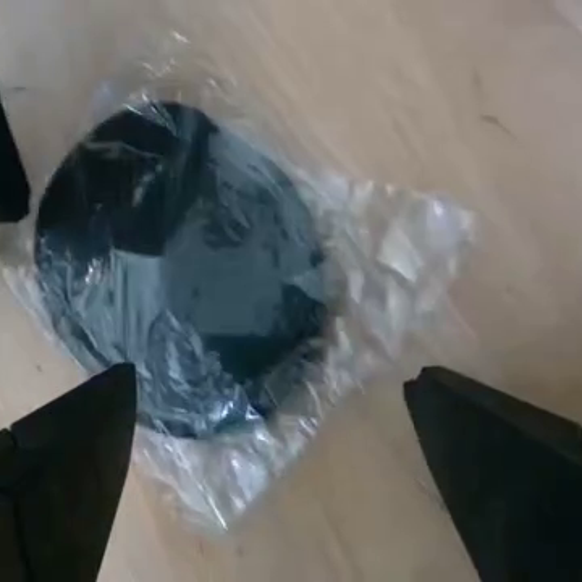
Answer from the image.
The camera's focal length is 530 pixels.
Along the approach direction, how far is the plastic wrap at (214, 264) past the fingertips?
Options: 5 cm | 3 cm | 8 cm
-> 3 cm
Lateral offset direction of the plastic wrap relative to the TCP: left or right?
Options: left | right
-> left
